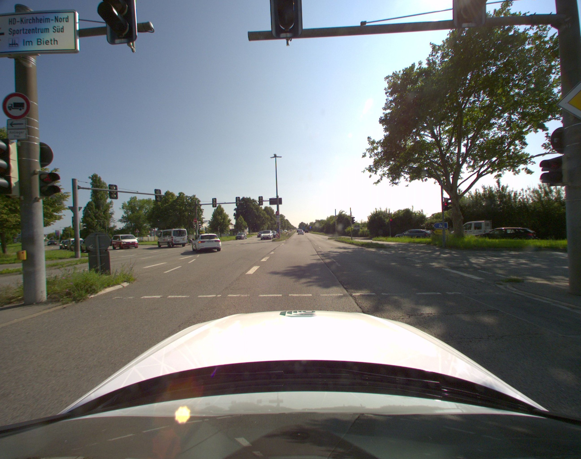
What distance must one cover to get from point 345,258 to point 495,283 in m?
5.64

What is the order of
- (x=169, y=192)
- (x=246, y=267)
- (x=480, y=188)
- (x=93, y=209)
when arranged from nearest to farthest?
(x=246, y=267), (x=480, y=188), (x=169, y=192), (x=93, y=209)

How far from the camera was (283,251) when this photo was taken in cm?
1489

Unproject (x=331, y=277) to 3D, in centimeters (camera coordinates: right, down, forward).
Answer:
(115, 150, 671)

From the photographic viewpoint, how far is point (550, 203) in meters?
23.3

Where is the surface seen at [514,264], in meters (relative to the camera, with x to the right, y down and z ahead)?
(8.04, 1.30, 7.95)

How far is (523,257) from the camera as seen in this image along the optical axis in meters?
9.21

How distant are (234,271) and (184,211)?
2296 inches

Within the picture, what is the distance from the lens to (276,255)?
12585 mm

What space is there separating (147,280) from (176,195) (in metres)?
62.3

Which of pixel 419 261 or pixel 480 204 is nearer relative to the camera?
pixel 419 261

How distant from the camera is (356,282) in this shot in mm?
6078

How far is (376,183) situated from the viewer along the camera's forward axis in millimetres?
23575

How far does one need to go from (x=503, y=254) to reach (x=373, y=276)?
27.0 ft

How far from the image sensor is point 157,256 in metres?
16.3

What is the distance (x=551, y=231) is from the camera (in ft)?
74.5

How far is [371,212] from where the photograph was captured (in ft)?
141

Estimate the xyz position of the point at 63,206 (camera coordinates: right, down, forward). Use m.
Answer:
(-19.53, -1.79, 18.37)

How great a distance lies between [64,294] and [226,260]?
6.65 meters

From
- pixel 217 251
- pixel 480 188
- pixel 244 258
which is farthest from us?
pixel 480 188

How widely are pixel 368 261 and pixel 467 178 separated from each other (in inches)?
578

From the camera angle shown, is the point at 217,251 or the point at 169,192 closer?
the point at 217,251

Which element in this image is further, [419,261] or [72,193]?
[72,193]
